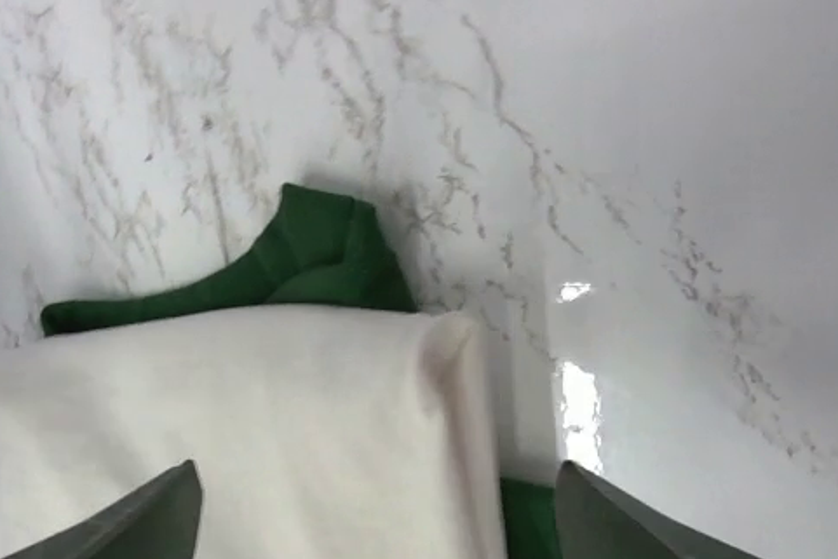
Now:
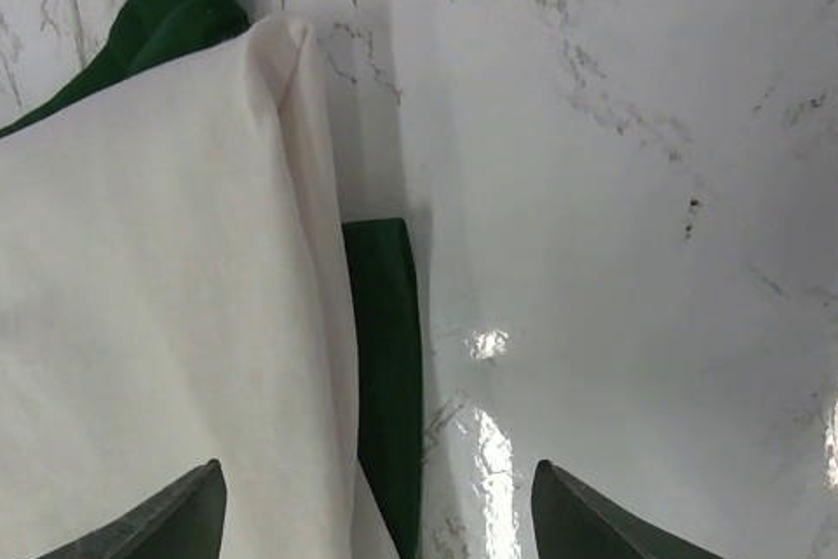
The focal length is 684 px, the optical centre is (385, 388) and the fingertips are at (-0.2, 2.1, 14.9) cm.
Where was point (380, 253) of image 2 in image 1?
[534, 516]
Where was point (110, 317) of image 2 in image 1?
[267, 532]
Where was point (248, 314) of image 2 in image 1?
out of view
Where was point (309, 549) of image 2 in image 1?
out of view
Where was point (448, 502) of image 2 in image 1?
out of view
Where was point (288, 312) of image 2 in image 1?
out of view
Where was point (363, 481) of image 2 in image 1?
out of view
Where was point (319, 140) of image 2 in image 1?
[481, 424]
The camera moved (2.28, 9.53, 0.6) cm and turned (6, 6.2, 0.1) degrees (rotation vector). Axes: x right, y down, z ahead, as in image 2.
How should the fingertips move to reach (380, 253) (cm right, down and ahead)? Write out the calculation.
Match in image 1: (534, 516)
Lens distortion: small
Without the rotation = (534, 516) rotated by (-6, -6.2, -0.1) degrees = (461, 589)
Parallax in y = 589 − 253 = 336 px
Pixels from centre = 589 − 388 = 201 px
Depth = (focal length × move down − pixels from centre × move ahead) ÷ parallax = (684 × 9.53 − 201 × 0.6) ÷ 336 = (6518.52 − 120.6) ÷ 336 = 6397.92 ÷ 336 = 19.0 cm
Right of the camera = (x − centre x) × depth ÷ focal length = (380 − 385) × 19.0 ÷ 684 = -0.1 cm
Down from the camera = (y − centre y) × depth ÷ focal length = (253 − 388) × 19.0 ÷ 684 = -3.8 cm
From the fingertips = (right, down, depth) − fingertips = (-0.1, -3.8, 19.0) − (-0.2, 2.1, 14.9) = (0.1, -5.9, 4.1) cm
If I closed now, would that point be between the fingertips? no
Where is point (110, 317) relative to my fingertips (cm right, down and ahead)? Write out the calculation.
Match in image 1: (267, 532)
Lens distortion: small
Without the rotation = (267, 532) rotated by (-6, -6.2, -0.1) degrees = (185, 614)
Parallax in y = 614 − 317 = 297 px
Pixels from centre = 614 − 388 = 226 px
Depth = (focal length × move down − pixels from centre × move ahead) ÷ parallax = (684 × 9.53 − 226 × 0.6) ÷ 297 = (6518.52 − 135.6) ÷ 297 = 6382.92 ÷ 297 = 21.5 cm
Right of the camera = (x − centre x) × depth ÷ focal length = (110 − 385) × 21.5 ÷ 684 = -8.6 cm
Down from the camera = (y − centre y) × depth ÷ focal length = (317 − 388) × 21.5 ÷ 684 = -2.2 cm
From the fingertips = (right, down, depth) − fingertips = (-8.6, -2.2, 21.5) − (-0.2, 2.1, 14.9) = (-8.4, -4.3, 6.6) cm
If I closed now, would that point be between the fingertips? no
